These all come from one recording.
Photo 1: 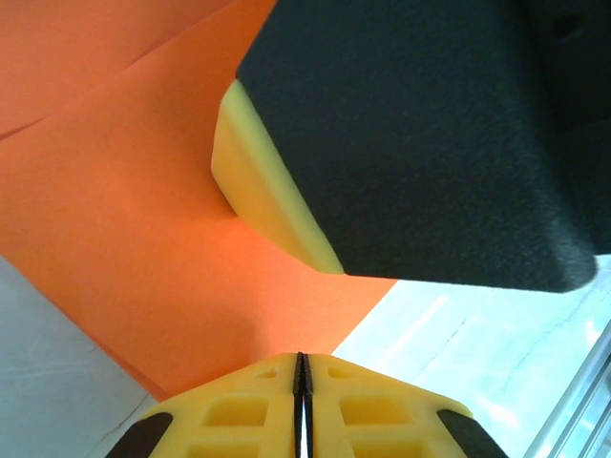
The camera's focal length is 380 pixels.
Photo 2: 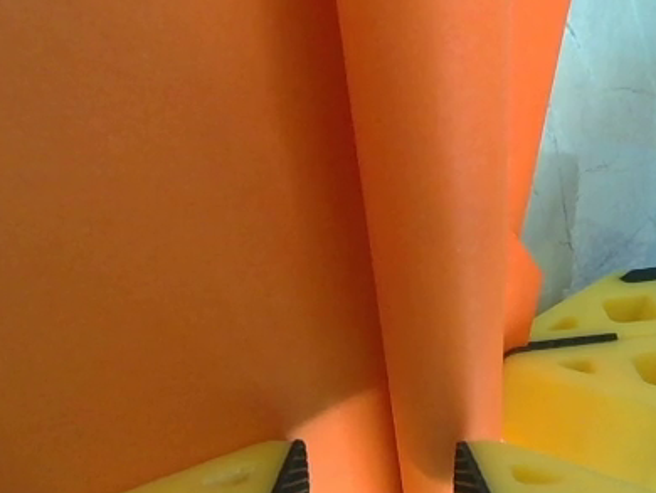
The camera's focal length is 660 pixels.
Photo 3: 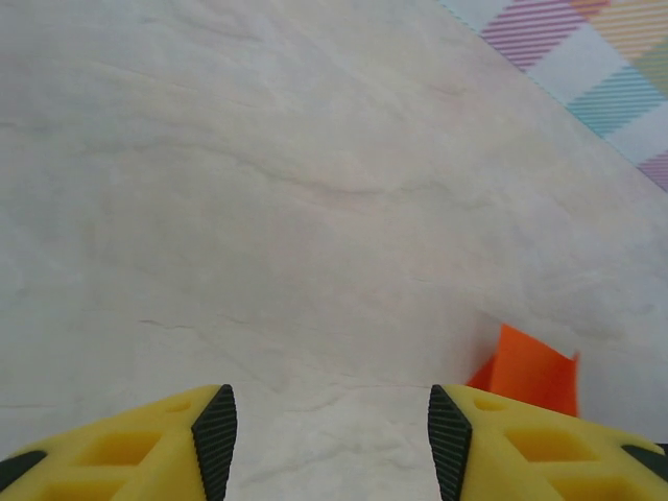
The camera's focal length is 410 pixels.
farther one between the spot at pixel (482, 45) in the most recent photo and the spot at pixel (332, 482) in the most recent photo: spot at pixel (482, 45) in the most recent photo
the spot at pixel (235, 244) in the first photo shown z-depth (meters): 0.10
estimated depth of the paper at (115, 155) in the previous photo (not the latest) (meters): 0.06
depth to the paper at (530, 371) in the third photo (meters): 0.31
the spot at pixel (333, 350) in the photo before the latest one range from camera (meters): 0.09
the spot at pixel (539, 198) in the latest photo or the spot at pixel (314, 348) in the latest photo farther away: spot at pixel (539, 198) in the latest photo
